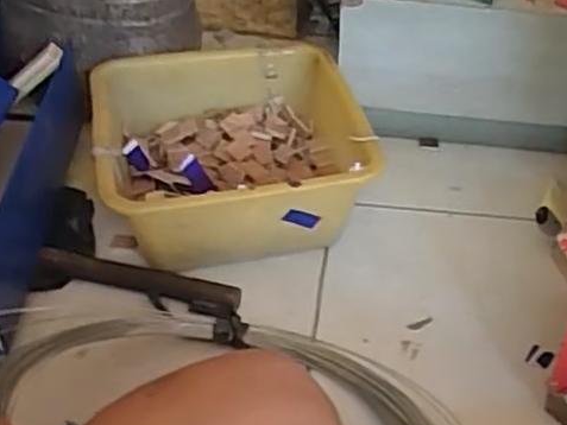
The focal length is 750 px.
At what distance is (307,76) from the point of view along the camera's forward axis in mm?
888

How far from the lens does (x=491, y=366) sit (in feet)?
2.24

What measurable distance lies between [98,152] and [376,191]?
322 mm

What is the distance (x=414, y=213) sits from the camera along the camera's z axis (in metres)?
0.88

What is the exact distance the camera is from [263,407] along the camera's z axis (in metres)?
0.48

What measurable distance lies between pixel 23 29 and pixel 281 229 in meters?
0.40

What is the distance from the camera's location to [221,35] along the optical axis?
3.814 ft

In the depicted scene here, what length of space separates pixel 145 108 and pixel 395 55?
0.989 feet

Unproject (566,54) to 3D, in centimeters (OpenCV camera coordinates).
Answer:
(33.4, -18.8, 84.2)

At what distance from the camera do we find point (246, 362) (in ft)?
1.73

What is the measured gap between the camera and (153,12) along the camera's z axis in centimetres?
86.5

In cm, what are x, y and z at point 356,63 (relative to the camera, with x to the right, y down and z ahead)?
(9.1, -18.4, 90.7)

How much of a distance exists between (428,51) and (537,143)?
198 millimetres

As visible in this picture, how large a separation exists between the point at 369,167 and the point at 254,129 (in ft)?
0.67

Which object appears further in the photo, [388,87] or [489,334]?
[388,87]

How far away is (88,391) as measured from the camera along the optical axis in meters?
0.70

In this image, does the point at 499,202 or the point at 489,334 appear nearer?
the point at 489,334

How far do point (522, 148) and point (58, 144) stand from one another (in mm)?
564

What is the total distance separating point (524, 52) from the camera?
2.796ft

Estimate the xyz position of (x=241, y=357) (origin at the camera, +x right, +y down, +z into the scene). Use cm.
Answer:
(-2.7, 10.1, 53.5)
